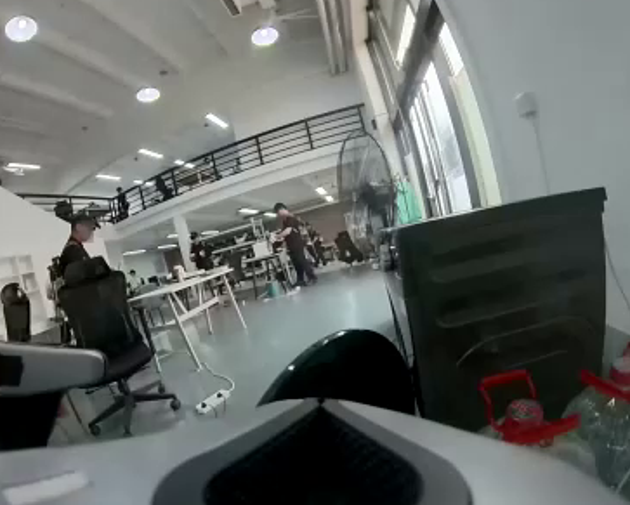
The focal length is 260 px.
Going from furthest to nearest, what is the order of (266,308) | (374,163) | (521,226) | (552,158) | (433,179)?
(266,308) > (433,179) > (374,163) > (552,158) > (521,226)

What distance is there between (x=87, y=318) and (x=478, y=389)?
220.5cm

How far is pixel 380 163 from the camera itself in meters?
1.48

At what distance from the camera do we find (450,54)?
1.84m

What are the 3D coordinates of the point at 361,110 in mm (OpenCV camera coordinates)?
(1036, -3229, 5508)

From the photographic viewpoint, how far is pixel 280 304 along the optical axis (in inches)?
152.80

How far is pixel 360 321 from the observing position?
96.04 inches

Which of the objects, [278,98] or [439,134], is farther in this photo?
[278,98]

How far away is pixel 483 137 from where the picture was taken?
1.80 meters

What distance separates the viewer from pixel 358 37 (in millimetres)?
4276

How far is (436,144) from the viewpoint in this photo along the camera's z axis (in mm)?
2787

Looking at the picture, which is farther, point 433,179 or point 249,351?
point 433,179

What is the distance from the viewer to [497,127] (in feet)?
3.57

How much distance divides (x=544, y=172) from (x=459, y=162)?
162.1cm

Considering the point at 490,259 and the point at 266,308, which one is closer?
the point at 490,259

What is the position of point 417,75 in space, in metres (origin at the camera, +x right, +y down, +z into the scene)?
(1.129, -2.010, 2.543)

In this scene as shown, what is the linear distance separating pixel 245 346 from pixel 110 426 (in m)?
1.38

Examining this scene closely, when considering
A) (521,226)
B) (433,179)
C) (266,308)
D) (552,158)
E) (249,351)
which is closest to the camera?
(521,226)

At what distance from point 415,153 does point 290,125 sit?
10.251 feet

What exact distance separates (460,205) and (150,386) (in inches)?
131.10

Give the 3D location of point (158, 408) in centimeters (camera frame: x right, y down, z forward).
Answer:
(-109.3, 106.2, 147.7)

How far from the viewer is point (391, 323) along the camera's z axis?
2.19 meters

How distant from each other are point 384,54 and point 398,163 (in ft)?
6.37
